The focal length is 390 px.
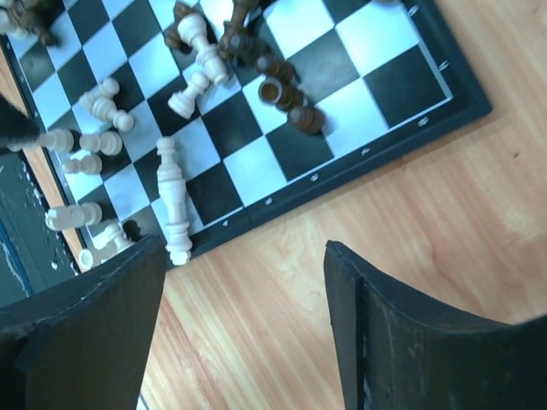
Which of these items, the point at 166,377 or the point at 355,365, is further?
the point at 166,377

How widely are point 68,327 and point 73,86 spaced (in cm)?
26.1

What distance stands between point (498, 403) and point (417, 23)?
0.631 feet

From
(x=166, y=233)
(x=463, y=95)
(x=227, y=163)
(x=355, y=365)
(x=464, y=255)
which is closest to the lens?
(x=355, y=365)

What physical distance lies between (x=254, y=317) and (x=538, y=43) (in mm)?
222

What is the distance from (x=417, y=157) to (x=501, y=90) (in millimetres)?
51

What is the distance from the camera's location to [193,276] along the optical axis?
0.281m

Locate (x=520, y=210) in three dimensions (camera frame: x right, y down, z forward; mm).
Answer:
(125, 3, 203)

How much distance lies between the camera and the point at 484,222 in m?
0.209

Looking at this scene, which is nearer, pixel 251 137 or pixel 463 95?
pixel 463 95

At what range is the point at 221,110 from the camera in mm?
240

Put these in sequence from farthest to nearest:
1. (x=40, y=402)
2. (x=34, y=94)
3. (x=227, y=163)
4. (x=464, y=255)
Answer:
(x=34, y=94)
(x=227, y=163)
(x=464, y=255)
(x=40, y=402)

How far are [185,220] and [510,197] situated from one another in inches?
7.30

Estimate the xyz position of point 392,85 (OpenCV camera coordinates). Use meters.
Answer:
(0.061, -0.062, 0.203)

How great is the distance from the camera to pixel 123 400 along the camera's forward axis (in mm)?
105

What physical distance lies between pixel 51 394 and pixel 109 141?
22.1 cm

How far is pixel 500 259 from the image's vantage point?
0.208 meters

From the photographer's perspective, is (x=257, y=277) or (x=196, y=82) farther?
(x=257, y=277)

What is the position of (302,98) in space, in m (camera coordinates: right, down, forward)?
(0.015, -0.059, 0.215)

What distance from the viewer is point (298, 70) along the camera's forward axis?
22.0 cm

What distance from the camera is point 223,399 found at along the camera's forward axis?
282mm

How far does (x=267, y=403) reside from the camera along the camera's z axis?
0.882 ft

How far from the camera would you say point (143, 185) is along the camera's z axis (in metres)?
0.268
